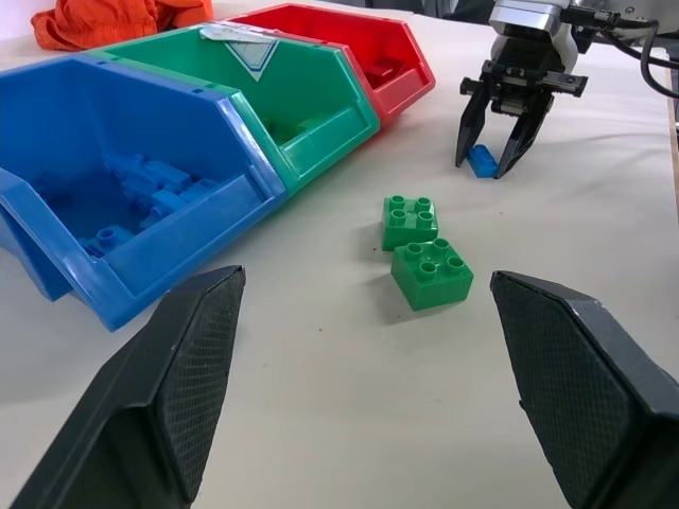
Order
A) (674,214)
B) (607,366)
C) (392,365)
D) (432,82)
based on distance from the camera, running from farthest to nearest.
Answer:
1. (432,82)
2. (674,214)
3. (392,365)
4. (607,366)

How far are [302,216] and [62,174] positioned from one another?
16.2 cm

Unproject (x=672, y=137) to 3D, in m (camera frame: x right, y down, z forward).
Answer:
(0.321, -0.115, 0.397)

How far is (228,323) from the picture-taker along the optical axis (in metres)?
0.090

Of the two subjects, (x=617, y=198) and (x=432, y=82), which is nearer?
(x=617, y=198)

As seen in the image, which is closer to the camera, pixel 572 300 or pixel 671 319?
pixel 572 300

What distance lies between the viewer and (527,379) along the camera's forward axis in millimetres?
84

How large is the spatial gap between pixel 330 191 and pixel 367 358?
5.71 inches

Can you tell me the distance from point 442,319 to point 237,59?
279 millimetres

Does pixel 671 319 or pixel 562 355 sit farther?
pixel 671 319

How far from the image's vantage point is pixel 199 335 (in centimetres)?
7.2

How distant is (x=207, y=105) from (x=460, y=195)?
0.185m

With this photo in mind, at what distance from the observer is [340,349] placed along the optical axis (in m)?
0.202

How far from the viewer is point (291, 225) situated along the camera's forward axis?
274 millimetres

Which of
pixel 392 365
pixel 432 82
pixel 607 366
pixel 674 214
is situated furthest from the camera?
pixel 432 82

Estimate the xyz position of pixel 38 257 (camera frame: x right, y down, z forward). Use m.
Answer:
(-0.134, 0.000, 0.184)

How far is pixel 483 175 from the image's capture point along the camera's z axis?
327mm

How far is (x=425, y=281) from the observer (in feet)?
0.698

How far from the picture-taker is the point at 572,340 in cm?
7.1

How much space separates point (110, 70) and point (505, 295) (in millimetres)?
275

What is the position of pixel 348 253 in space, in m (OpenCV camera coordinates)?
(0.006, -0.002, 0.256)

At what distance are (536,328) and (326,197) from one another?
0.228m

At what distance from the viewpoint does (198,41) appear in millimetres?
346
